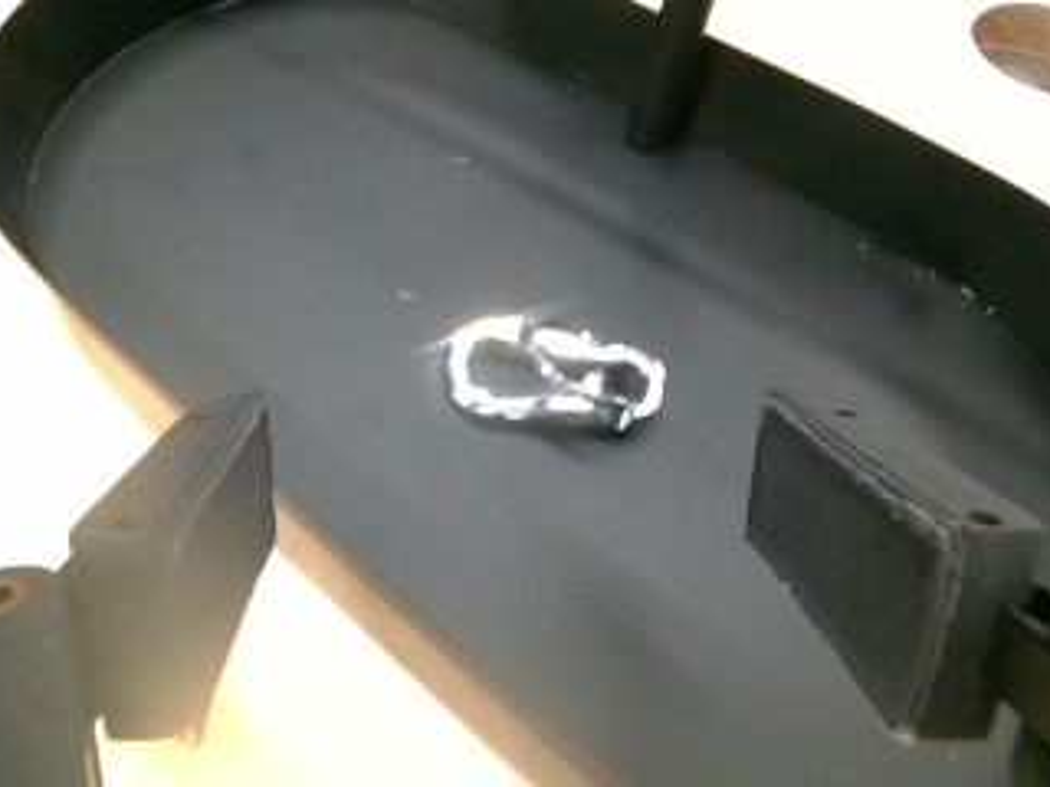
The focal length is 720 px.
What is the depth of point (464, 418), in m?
0.161
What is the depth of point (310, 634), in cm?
14.0
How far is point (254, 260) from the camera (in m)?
0.183
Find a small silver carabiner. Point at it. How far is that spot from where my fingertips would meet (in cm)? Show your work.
Where the fingertips would meet: at (504, 434), depth ≈ 11.2 cm
Small silver carabiner: at (605, 382), depth ≈ 16.4 cm
Ahead = object depth − fingertip depth = 16.4 − 11.2 = 5.2 cm
Right of the fingertips ≈ 2.7 cm
Down from the fingertips ≈ -0.9 cm
Distance = √(ahead² + right² + down²) = √(5.2² + 2.7² + (-0.9)²) = 5.9 cm
